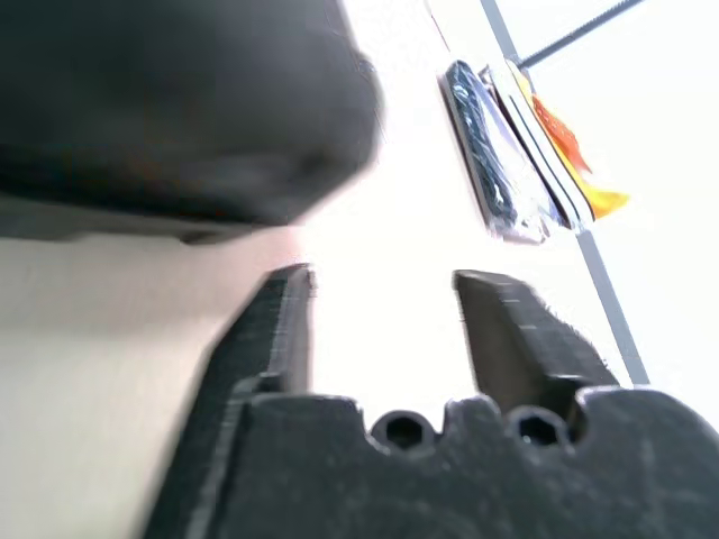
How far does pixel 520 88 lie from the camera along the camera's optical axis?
527 mm

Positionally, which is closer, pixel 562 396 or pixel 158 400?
pixel 562 396

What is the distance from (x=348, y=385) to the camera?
0.17 m

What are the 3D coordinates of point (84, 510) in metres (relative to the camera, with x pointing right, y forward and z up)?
(-0.056, 0.089, -0.050)

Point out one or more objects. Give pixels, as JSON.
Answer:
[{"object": "case", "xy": [170, 101]}]

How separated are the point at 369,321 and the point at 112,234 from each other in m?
0.11

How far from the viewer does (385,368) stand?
19.0 cm

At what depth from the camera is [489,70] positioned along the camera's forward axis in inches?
19.95

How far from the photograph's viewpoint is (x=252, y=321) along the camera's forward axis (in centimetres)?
8.1

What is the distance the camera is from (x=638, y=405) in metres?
0.06

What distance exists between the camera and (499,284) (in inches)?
3.55

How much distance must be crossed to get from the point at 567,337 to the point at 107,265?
105mm

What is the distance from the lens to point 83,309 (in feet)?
0.33

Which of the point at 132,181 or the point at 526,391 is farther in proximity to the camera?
the point at 132,181

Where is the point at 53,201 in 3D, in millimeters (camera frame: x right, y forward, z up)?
(-71, 103, 15)

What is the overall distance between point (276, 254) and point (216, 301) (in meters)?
0.03

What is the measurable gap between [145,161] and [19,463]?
7.0 cm

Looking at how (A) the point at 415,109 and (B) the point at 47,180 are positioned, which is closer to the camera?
(B) the point at 47,180
